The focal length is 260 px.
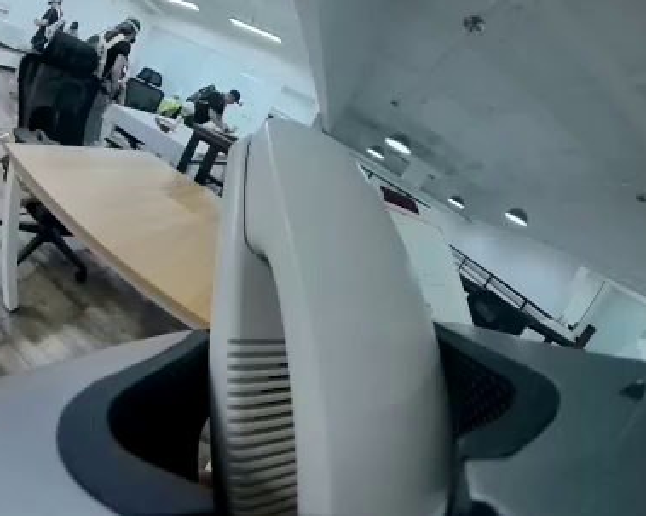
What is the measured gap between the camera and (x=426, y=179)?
638.5 cm

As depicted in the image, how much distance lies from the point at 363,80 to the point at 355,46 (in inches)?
64.32

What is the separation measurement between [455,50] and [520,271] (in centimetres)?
475.9

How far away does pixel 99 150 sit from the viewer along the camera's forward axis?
836 millimetres

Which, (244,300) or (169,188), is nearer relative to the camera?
(244,300)

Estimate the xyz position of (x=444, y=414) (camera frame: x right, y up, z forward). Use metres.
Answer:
(0.043, -0.057, 0.084)

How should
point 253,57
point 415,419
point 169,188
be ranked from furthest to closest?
point 253,57, point 169,188, point 415,419

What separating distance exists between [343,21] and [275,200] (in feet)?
9.147

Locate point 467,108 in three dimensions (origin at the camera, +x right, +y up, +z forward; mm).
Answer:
(2418, 2341, 3421)

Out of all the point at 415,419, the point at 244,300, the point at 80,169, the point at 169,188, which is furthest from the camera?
the point at 169,188

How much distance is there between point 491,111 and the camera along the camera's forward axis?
10.388 ft

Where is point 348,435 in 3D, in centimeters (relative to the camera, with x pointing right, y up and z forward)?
(0.7, -5.0, 6.7)

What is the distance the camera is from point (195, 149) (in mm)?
1330

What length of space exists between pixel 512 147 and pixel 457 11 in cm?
271.5

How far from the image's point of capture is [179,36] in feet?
12.729

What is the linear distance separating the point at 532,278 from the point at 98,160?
6.699m

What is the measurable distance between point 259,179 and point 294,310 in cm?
5.6

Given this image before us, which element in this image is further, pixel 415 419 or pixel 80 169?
pixel 80 169

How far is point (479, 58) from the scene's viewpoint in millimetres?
2318

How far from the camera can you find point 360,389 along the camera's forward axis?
0.074 metres

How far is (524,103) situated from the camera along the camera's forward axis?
2.589m

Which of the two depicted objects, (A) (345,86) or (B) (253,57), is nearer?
(A) (345,86)

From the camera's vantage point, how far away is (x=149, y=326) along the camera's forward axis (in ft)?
3.904
